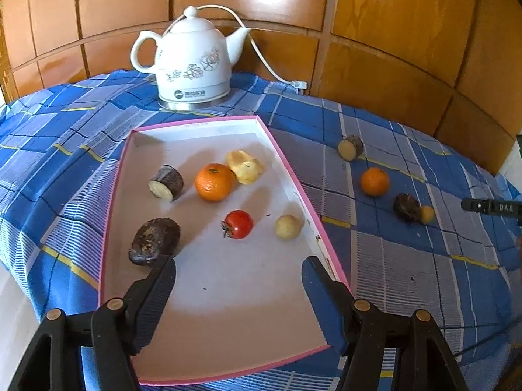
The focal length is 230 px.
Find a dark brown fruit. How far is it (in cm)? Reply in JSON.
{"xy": [153, 241], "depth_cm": 17.0}
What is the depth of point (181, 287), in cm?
17.6
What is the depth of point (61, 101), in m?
0.480
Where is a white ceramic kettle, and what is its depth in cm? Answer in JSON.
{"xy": [191, 59], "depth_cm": 32.8}
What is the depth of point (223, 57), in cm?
35.4
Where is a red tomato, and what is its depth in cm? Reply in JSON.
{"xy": [237, 224], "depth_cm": 19.7}
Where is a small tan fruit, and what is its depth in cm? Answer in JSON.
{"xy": [288, 226], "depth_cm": 20.0}
